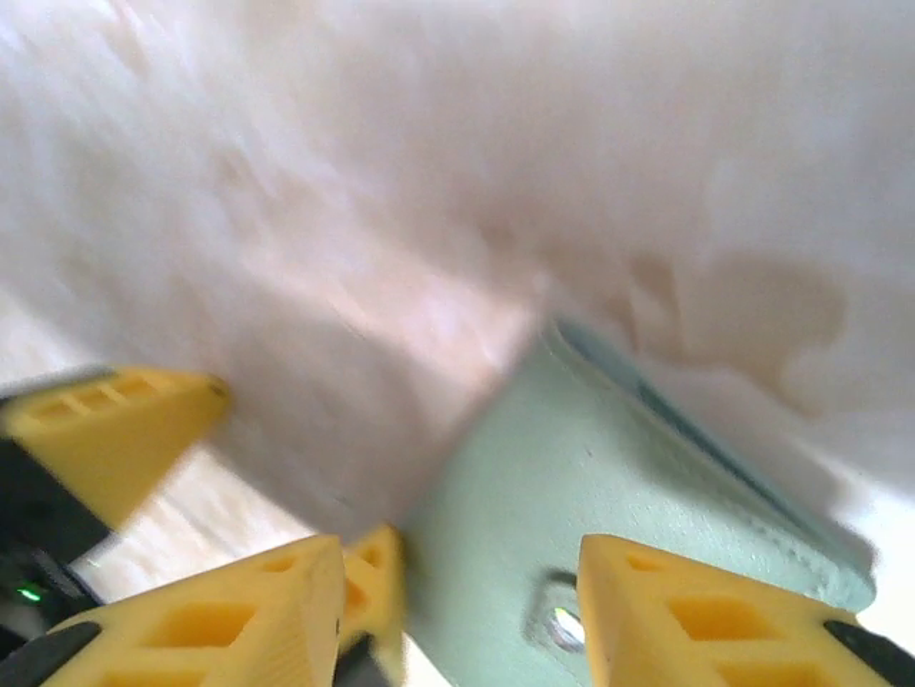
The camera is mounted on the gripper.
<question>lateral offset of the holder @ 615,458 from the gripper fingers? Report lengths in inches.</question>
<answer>right by 1.3 in</answer>
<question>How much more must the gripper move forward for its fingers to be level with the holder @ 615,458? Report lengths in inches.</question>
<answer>approximately 1.1 in</answer>
